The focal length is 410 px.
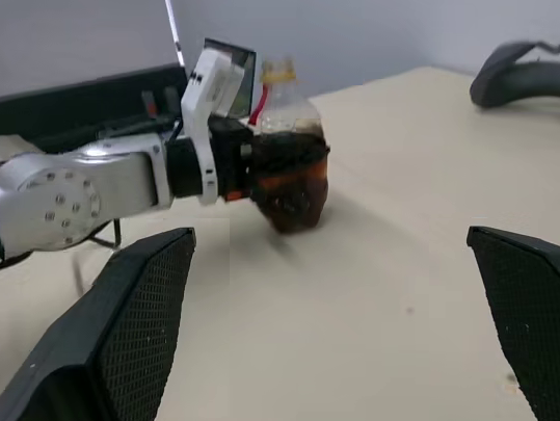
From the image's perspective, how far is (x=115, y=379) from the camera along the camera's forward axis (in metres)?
0.062

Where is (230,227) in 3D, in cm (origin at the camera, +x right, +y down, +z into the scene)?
(-4.8, 1.6, 40.0)

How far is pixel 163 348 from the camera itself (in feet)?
0.261

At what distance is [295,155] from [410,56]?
1.993 feet

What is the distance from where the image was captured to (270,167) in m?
0.339

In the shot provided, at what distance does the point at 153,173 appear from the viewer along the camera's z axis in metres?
0.304

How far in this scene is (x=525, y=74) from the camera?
21.26 inches

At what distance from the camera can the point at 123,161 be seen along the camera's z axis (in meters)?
0.288

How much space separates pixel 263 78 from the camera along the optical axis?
1.094 ft

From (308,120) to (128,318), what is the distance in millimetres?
294

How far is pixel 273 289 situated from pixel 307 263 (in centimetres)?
3.9

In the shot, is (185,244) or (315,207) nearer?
(185,244)

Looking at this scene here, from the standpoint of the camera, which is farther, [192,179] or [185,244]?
[192,179]

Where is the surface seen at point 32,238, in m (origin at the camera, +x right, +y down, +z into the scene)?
(-0.157, 0.018, 0.262)

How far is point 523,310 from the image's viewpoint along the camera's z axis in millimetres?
79

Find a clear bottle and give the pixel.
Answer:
(288,151)

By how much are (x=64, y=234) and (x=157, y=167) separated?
0.076 metres

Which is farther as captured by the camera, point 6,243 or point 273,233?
point 273,233
